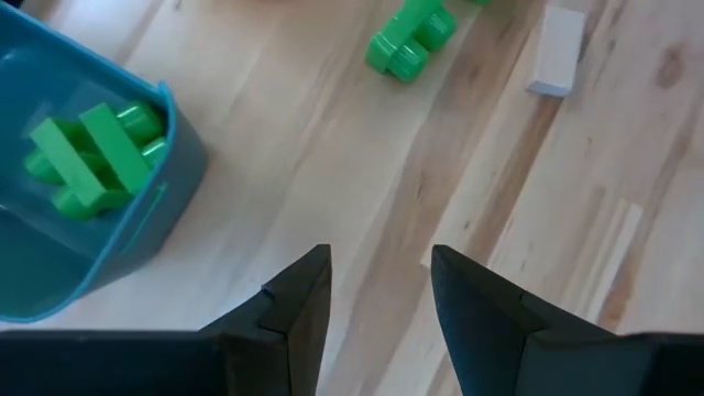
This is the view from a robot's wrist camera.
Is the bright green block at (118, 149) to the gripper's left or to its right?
Left.
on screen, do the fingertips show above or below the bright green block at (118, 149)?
Below.
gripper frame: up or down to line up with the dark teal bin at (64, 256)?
Down.
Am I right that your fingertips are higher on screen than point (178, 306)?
Yes.
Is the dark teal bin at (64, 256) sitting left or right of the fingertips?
Left.
